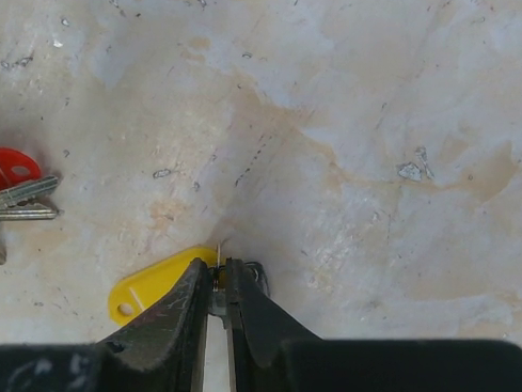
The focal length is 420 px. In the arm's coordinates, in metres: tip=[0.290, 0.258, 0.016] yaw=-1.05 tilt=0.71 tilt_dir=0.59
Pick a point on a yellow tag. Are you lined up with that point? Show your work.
Yellow tag: at (150, 286)
Spot straight below the gripper: (219, 263)
Gap right in the image ≈ -0.026 m
Gap up in the image ≈ -0.008 m
Image right, in the arm's axes = (cos(yaw), sin(yaw)) = (cos(-1.05), sin(-1.05)) = (0.498, -0.867)
Image up, in the arm's axes = (-sin(yaw), cos(yaw)) = (0.867, 0.498)
Move = gap right · image right + gap up · image up = -0.026 · (0.498, -0.867) + (-0.008) · (0.867, 0.498) = (-0.020, 0.019) m
New position = tip + move = (0.290, 0.258) + (-0.020, 0.019) = (0.270, 0.277) m
Length of the move = √((-0.020)² + 0.019²) = 0.028 m
Lined up (within 0.02 m)? 0.028 ≥ 0.02, so no
